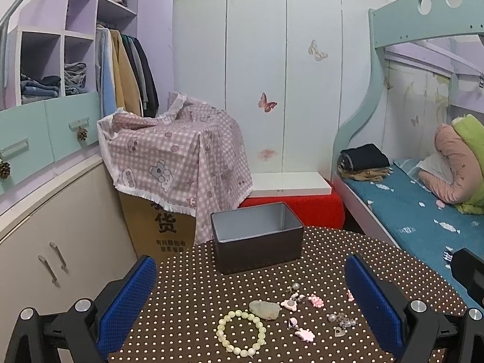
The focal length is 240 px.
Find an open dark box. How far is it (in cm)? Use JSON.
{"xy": [257, 237], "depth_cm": 35.4}
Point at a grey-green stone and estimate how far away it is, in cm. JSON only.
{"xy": [265, 309], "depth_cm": 29.4}
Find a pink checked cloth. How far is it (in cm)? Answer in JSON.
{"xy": [176, 161], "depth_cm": 84.6}
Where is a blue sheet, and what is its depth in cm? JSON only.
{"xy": [441, 225], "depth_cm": 90.9}
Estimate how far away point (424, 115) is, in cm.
150.0
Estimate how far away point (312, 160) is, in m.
1.688
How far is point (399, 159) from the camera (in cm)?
165.9
